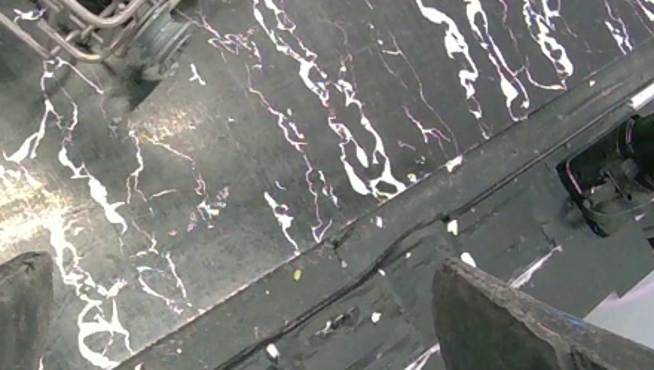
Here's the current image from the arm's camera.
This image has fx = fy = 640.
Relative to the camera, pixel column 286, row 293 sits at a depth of 39.9 centimetres.
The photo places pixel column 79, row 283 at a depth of 33.5 centimetres.
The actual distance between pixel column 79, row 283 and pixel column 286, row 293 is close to 12.6 centimetres.
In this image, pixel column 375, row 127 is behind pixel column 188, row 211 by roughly 8.8 centimetres.
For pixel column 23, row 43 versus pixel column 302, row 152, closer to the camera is pixel column 23, row 43.
